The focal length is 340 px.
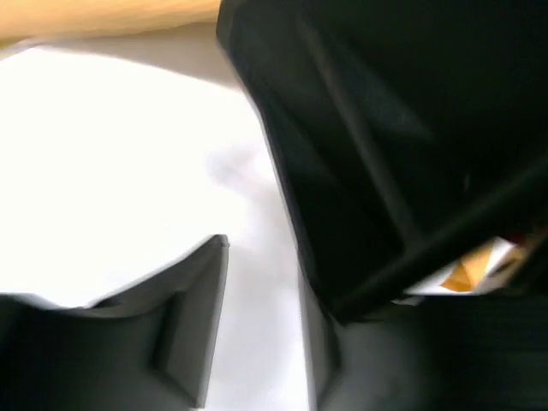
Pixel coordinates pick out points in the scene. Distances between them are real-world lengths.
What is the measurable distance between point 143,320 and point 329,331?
0.118ft

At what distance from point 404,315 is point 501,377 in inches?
0.43

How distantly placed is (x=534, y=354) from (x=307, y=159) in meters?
0.048

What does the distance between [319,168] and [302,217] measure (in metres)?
0.011

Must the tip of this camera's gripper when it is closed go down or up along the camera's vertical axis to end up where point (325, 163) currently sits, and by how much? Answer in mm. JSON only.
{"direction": "up", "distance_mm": 26}

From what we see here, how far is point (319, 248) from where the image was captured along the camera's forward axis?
6.2 cm

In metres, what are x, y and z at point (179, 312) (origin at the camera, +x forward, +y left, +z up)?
(0.083, 0.024, -0.026)

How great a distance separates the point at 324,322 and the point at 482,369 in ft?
0.154

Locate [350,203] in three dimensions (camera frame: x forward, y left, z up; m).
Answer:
(0.064, -0.015, 0.001)

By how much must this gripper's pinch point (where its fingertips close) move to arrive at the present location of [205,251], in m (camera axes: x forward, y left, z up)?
(-0.025, 0.019, 0.001)

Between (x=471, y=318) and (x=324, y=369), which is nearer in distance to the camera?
(x=471, y=318)

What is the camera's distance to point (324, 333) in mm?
73

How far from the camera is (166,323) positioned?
74 mm

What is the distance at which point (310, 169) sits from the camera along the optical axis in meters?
0.068

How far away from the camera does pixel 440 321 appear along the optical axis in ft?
0.108

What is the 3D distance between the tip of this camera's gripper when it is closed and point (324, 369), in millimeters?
79

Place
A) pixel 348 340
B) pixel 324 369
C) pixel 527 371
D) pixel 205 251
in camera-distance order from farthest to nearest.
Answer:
1. pixel 205 251
2. pixel 324 369
3. pixel 348 340
4. pixel 527 371

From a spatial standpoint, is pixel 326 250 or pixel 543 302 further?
pixel 326 250

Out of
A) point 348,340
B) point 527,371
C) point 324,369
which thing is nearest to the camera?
point 527,371

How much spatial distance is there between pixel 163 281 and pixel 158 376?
0.029 metres

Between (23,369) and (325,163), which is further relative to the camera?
(325,163)

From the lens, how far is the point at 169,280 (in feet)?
0.311

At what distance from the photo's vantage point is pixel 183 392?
89mm

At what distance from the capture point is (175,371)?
0.081 meters

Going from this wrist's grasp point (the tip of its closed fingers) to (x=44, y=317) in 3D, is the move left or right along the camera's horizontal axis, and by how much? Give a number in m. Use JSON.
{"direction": "left", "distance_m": 0.022}

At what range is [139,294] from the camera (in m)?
0.084

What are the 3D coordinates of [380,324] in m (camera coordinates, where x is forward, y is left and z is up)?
(0.043, -0.014, -0.015)
